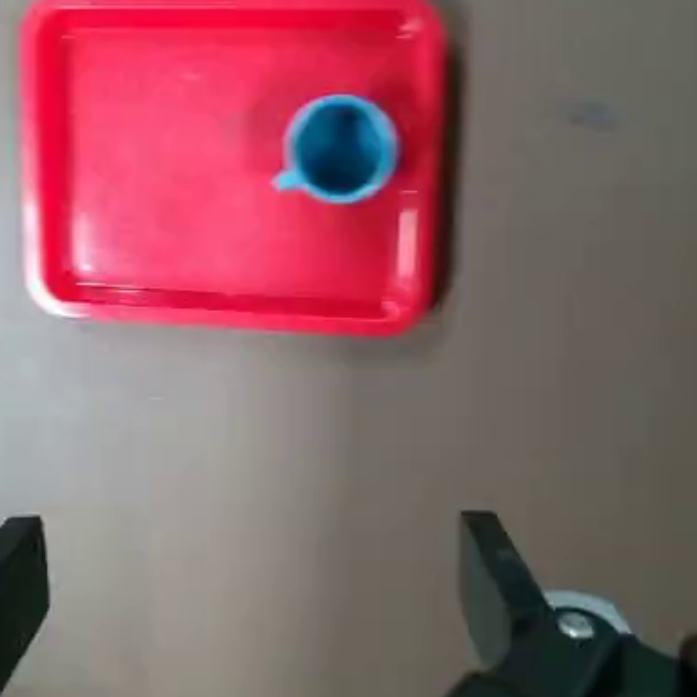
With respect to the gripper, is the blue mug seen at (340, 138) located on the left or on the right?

Right.

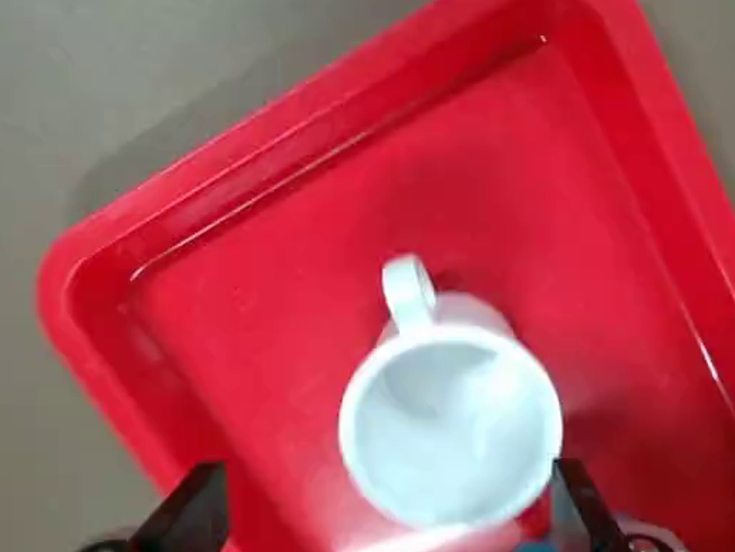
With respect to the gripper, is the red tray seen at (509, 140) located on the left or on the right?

Right.

